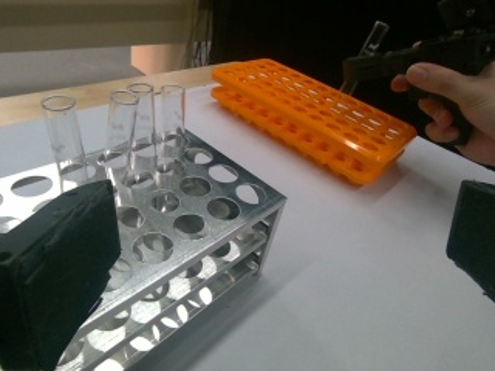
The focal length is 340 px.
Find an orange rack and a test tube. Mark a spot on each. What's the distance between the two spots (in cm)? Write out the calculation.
Orange rack: at (350, 136), depth ≈ 35.8 cm
Test tube: at (59, 104), depth ≈ 16.0 cm
Offset across the image ≈ 20.0 cm
Depth offset = 35.8 - 16.0 = 19.8 cm
Straight-line distance = √(offset across the image² + depth offset²) = √(20.0² + 19.8²) = 28.1 cm
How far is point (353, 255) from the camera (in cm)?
28.4
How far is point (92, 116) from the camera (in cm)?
37.4
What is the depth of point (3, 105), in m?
0.39
